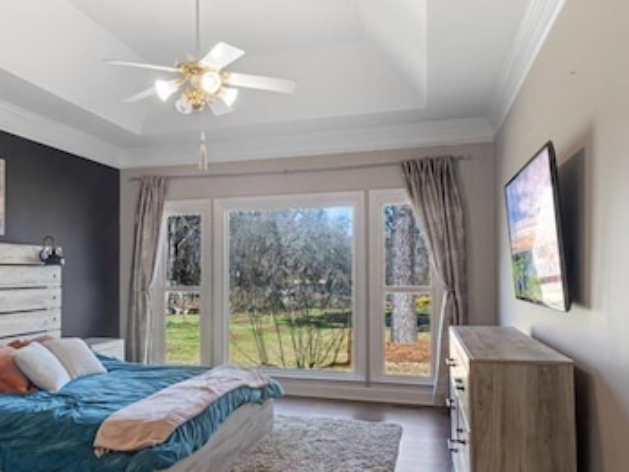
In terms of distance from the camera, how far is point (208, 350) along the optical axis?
575cm

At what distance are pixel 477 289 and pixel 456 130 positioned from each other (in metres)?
1.49

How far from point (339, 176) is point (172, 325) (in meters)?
2.44

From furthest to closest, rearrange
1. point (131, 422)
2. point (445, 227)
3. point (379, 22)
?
point (445, 227), point (379, 22), point (131, 422)

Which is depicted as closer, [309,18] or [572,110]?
[572,110]

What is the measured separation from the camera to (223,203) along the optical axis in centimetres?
580

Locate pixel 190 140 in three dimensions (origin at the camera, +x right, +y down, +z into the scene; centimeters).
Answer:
(-132, -100, 560)

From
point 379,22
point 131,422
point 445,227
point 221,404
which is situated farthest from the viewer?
point 445,227

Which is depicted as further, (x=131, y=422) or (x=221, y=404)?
(x=221, y=404)

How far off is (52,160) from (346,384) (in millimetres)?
3568

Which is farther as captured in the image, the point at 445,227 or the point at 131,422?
the point at 445,227

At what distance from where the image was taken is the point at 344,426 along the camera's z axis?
4.32 m

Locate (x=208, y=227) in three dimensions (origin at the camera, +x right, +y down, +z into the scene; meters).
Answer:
(-1.18, -0.10, 5.82)

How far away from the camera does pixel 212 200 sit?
19.0 feet

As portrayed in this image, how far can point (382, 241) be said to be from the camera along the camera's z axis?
17.9 ft

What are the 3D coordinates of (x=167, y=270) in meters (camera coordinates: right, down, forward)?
(-1.67, 0.38, 5.92)

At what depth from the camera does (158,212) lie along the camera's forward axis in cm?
576

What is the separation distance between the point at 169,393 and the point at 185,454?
53cm

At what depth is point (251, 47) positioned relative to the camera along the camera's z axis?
4.57 meters

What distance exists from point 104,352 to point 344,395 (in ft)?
7.77

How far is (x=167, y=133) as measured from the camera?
17.4 feet

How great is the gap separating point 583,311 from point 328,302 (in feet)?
11.1

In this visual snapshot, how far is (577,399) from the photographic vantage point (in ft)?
8.18
